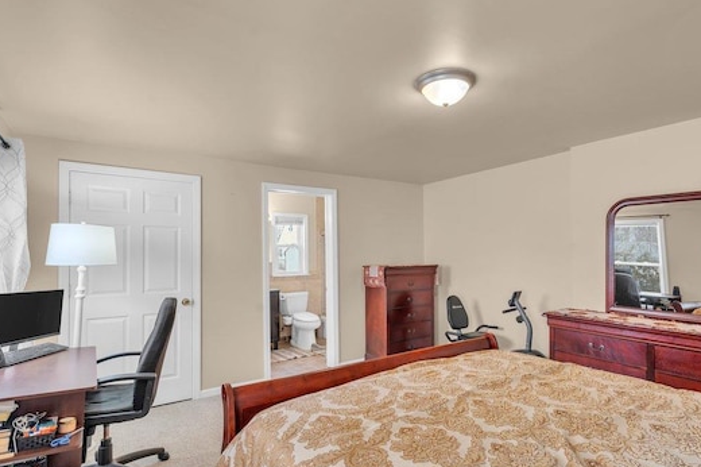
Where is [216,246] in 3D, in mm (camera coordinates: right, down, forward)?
(-1339, 138, 3932)

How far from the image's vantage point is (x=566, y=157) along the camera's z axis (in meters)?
3.63

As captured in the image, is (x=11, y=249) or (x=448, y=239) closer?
(x=11, y=249)

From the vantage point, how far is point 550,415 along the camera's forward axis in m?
1.47

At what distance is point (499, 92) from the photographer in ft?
7.69

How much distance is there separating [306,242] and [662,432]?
5499 mm

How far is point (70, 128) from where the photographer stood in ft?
10.1

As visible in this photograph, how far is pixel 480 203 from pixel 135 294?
12.3ft

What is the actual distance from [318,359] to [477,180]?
122 inches

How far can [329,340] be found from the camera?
4.60 m

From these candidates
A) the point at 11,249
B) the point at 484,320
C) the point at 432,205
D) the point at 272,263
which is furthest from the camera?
the point at 272,263

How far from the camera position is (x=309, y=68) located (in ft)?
6.83

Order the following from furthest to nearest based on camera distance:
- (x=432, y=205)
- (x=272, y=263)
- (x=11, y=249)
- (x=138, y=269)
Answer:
(x=272, y=263)
(x=432, y=205)
(x=138, y=269)
(x=11, y=249)

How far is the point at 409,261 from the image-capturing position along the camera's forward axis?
17.1 ft

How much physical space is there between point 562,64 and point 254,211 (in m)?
3.08

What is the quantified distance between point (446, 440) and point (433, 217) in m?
4.12

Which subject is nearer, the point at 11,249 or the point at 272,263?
the point at 11,249

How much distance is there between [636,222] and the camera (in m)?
2.97

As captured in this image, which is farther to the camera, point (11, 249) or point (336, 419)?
point (11, 249)

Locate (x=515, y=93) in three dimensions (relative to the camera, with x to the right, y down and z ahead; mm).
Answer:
(1025, -857, 2357)

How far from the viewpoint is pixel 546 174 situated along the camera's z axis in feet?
12.5

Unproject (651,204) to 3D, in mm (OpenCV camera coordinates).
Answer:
(2371, -225, 2895)

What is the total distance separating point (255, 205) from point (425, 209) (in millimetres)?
2394
